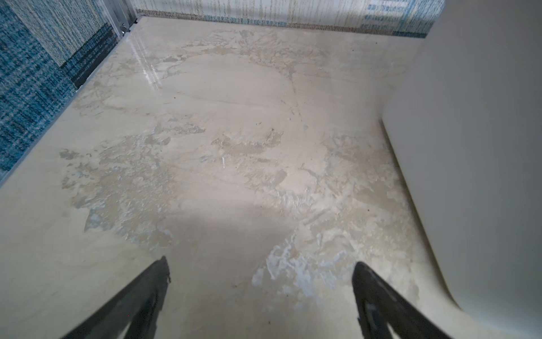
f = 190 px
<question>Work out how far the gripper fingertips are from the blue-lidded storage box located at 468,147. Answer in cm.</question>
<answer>The straight-line distance between the gripper tips and the blue-lidded storage box located at 468,147 is 14.6 cm.</answer>
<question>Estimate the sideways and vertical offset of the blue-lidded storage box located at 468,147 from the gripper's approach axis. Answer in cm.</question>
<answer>To center the blue-lidded storage box located at 468,147 on the tool axis, the gripper moves 13.2 cm right and 4.3 cm up.</answer>
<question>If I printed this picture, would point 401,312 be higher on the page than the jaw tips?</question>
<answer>No.</answer>
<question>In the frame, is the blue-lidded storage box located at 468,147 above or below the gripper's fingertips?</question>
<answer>In the frame, the blue-lidded storage box located at 468,147 is above the gripper's fingertips.</answer>
